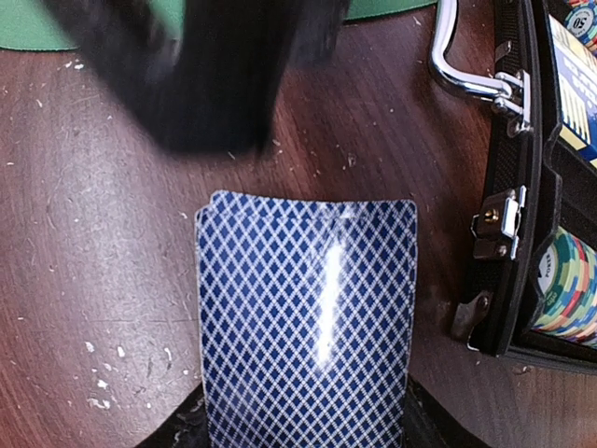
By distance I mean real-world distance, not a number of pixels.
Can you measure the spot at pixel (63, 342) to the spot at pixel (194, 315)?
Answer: 2.2in
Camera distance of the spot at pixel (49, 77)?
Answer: 4.0in
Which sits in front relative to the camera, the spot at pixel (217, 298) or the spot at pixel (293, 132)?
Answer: the spot at pixel (217, 298)
